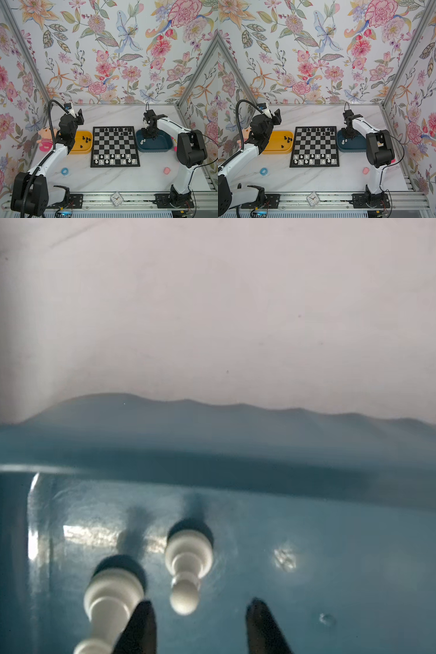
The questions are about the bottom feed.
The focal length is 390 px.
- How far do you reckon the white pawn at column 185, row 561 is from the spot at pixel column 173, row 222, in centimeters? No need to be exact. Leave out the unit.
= 9
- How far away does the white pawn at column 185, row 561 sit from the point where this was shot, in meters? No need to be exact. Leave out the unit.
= 0.13
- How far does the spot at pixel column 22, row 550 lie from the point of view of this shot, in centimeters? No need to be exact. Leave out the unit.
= 13
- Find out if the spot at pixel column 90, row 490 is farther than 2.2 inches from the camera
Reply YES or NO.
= YES
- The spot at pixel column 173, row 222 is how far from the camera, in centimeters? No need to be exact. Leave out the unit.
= 10
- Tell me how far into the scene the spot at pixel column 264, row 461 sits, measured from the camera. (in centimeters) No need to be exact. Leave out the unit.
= 5
